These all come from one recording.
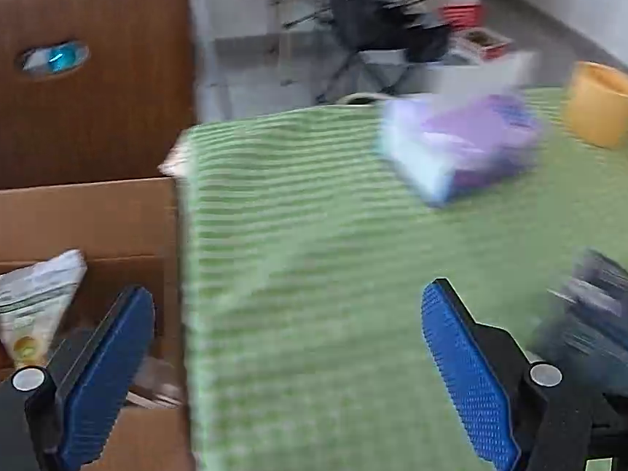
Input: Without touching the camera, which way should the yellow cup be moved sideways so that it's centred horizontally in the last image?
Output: left
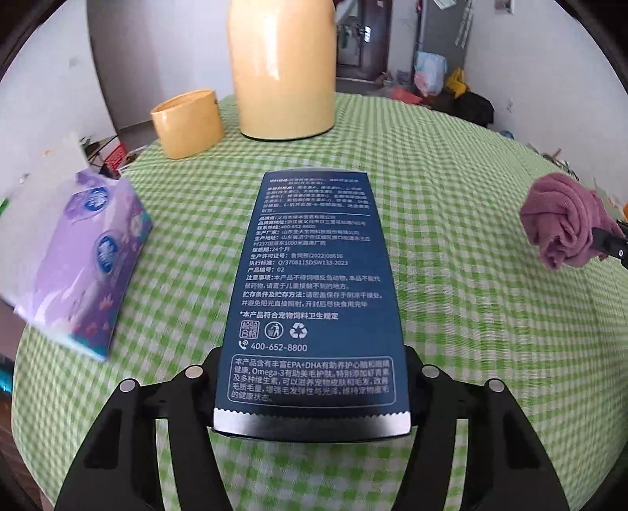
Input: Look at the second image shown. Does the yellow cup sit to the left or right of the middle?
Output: left
